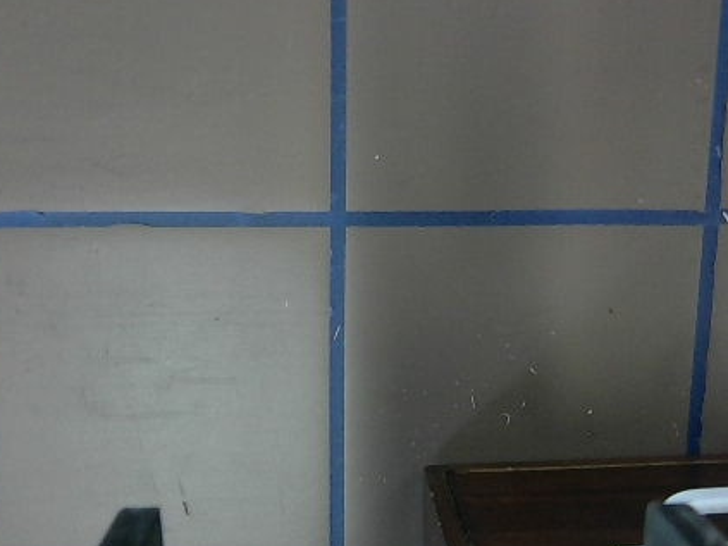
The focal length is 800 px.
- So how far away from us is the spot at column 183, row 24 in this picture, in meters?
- About 0.514 meters.
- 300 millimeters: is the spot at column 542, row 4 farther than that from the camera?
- Yes.
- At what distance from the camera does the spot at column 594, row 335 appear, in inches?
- About 20.8 inches.
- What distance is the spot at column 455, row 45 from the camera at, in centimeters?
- About 52.1 centimeters.
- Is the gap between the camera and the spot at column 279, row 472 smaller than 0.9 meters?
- Yes.
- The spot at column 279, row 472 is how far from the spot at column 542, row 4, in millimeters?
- About 350 millimeters.
